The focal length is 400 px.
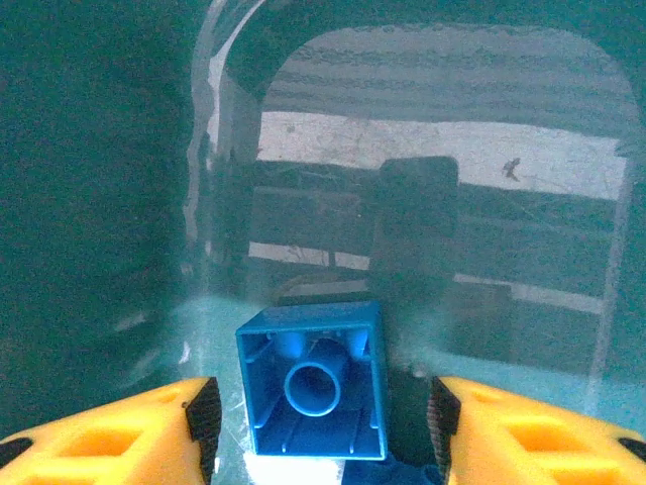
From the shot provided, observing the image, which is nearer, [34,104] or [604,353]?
[34,104]

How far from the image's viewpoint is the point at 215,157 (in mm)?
110

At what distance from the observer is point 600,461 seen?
57 millimetres

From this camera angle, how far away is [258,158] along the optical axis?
109mm

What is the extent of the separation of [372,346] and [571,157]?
0.07 meters

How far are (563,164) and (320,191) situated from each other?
2.37 inches

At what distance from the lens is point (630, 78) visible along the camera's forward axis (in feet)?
0.29

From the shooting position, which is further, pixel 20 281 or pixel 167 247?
pixel 167 247

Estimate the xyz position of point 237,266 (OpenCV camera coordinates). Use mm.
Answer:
(-24, 6, 114)

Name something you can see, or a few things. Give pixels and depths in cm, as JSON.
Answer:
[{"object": "blue brick", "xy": [313, 379], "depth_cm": 10.0}]

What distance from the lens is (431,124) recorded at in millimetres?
100

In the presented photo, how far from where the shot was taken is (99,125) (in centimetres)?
8.2

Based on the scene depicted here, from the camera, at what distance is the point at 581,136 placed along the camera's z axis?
0.09 m

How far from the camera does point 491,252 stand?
101 mm

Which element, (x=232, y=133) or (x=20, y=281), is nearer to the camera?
(x=20, y=281)

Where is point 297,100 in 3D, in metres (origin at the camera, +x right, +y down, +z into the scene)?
(-0.007, -0.039, 0.105)
